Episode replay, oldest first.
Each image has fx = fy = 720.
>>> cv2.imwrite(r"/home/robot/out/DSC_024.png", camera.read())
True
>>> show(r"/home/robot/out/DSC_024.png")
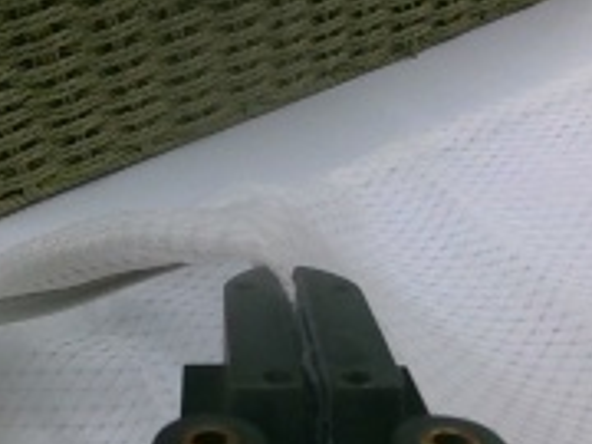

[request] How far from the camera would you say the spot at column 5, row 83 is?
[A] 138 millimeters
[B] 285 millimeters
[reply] B
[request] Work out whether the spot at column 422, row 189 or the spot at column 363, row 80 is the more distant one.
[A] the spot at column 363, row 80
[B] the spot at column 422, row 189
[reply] A
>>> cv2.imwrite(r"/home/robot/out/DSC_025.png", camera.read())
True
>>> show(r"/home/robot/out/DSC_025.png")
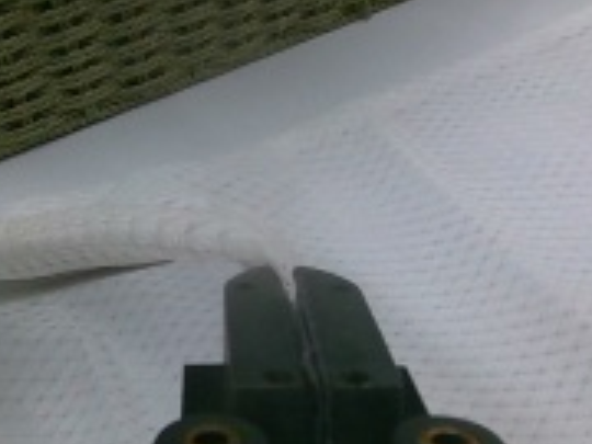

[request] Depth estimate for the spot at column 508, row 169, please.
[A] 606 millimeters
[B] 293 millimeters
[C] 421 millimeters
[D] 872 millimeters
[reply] B
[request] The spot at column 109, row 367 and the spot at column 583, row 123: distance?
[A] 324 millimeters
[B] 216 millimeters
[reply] B
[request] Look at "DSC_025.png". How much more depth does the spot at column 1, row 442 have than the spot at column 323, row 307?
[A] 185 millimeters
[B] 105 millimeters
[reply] B
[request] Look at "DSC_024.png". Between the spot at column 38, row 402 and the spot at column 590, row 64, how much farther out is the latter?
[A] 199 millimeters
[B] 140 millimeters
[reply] B
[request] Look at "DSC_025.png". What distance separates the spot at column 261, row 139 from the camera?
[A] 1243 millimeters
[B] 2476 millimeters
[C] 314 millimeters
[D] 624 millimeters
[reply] C
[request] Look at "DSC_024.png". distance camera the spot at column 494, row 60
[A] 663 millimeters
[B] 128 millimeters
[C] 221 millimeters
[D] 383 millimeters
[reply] D
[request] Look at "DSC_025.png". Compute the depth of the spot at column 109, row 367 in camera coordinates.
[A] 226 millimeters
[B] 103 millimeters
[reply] A
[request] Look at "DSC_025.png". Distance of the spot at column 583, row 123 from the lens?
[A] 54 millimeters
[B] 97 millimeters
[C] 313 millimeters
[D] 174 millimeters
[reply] C
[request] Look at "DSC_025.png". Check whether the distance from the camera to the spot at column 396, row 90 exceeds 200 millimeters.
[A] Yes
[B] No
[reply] A
